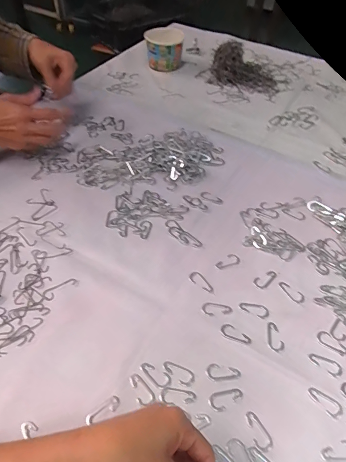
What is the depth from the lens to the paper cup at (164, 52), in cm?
84.7
